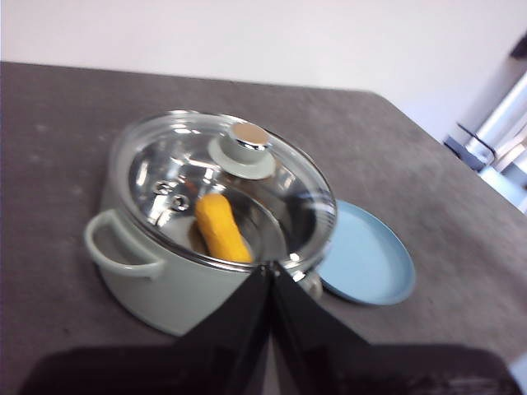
1. Along the tool's pointing axis, how far past the tip is the lid seen at (176, 156)?
312 mm
2. distance gripper fingertips→the corn?
284 mm
3. Sideways adjustment for the lid seen at (176, 156)?
Left by 109 mm
